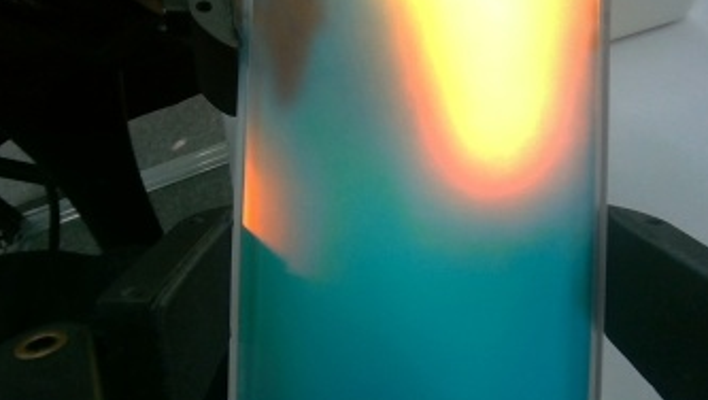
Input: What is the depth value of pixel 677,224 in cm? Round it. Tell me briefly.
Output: The depth of pixel 677,224 is 24 centimetres.
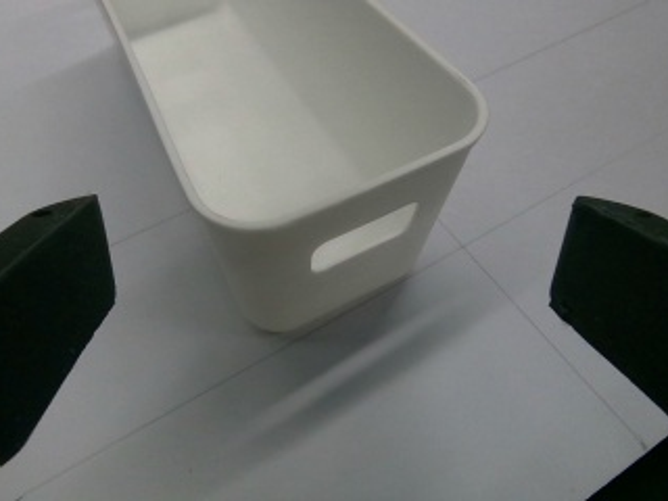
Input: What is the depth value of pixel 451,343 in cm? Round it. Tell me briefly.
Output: The depth of pixel 451,343 is 20 centimetres.
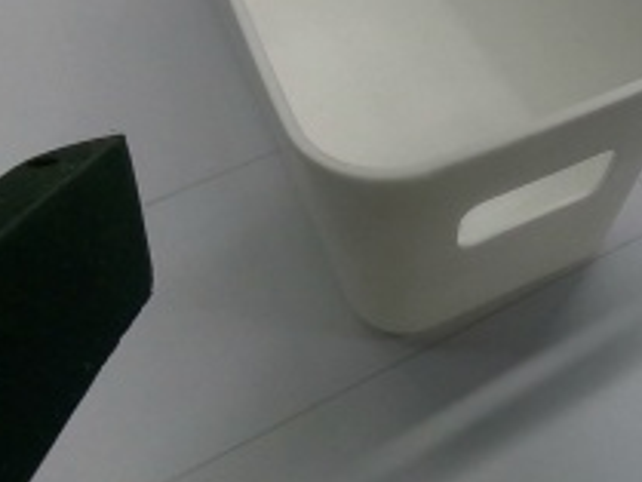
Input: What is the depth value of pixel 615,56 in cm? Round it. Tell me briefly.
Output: The depth of pixel 615,56 is 17 centimetres.
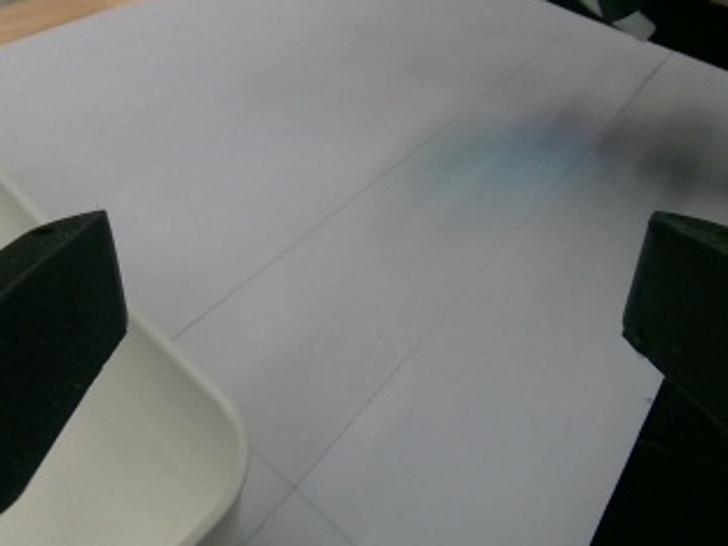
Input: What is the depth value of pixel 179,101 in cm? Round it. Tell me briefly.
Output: The depth of pixel 179,101 is 36 centimetres.
